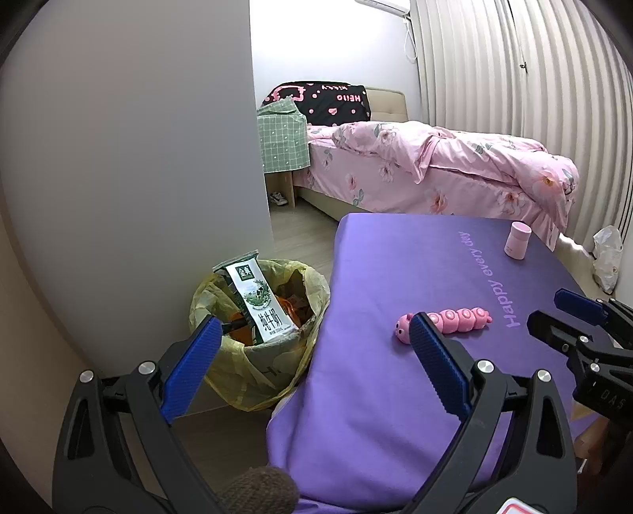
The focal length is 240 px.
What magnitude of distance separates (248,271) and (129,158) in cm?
27.0

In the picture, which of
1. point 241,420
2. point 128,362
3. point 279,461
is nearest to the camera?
point 279,461

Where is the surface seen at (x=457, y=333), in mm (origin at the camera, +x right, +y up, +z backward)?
(192, -107, -275)

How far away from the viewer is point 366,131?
3.335 ft

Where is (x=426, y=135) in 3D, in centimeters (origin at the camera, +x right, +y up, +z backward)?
(45.0, 47.1, -82.2)

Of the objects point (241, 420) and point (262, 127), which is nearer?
point (241, 420)

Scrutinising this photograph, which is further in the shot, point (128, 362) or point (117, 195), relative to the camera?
point (128, 362)

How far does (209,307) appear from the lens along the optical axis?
38.4 centimetres

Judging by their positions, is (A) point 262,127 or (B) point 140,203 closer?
(B) point 140,203

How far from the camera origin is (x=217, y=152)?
34.4 cm

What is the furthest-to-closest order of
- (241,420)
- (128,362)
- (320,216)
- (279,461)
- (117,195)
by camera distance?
(320,216), (241,420), (128,362), (117,195), (279,461)

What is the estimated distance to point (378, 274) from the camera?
40.5cm

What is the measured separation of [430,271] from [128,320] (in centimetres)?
59.3

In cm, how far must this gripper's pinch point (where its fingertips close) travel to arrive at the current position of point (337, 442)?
15.8

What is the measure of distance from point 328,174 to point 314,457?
1.586 metres

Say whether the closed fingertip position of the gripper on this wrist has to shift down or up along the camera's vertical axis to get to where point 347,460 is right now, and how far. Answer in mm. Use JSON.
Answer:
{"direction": "down", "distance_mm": 159}

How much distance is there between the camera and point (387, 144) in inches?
35.14

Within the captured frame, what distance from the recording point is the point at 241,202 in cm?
40.3

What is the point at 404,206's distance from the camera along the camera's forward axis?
40.35 inches

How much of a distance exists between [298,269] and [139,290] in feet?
1.010

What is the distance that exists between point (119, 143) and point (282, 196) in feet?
6.356

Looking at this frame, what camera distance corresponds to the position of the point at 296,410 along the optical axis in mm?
261

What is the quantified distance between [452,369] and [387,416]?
0.184 m

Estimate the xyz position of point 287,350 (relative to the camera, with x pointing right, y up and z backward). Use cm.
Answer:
(-3.5, -12.8, -30.5)

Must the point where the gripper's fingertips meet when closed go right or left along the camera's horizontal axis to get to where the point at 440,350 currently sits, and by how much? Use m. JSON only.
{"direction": "right", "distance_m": 0.049}

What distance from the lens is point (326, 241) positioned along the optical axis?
1.541 metres

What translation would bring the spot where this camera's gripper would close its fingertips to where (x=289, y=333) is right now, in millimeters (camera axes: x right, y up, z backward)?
(-32, -72, -183)
